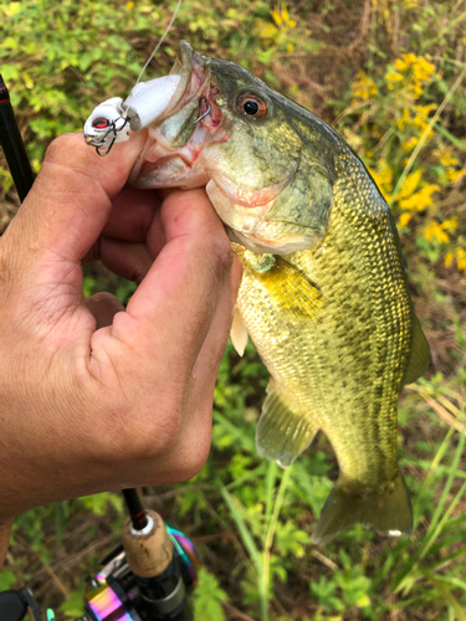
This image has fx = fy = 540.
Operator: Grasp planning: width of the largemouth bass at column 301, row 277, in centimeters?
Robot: about 9 cm
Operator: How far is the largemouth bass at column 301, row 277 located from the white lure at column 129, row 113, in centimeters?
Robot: about 12 cm
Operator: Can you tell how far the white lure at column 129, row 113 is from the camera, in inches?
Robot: about 7 in
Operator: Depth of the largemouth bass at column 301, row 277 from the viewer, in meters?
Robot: about 0.27 m
